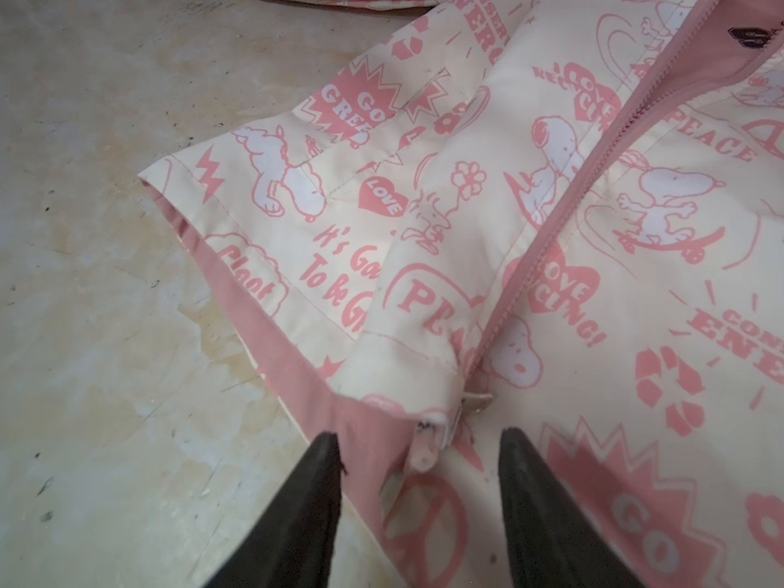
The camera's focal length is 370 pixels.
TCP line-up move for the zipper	right: 5 inches; up: 2 inches
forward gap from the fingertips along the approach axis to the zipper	6 inches
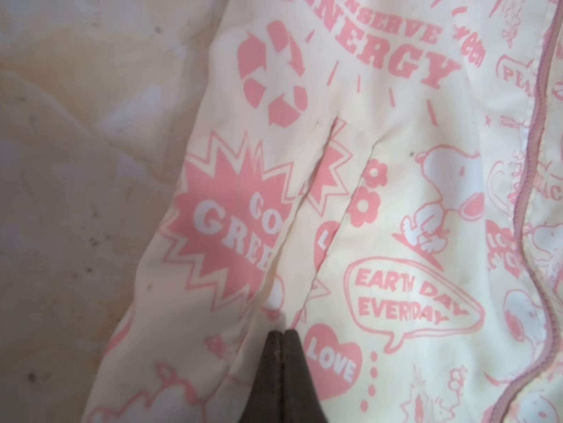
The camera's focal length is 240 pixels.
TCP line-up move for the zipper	right: 6 inches; down: 2 inches
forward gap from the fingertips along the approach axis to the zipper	1 inch
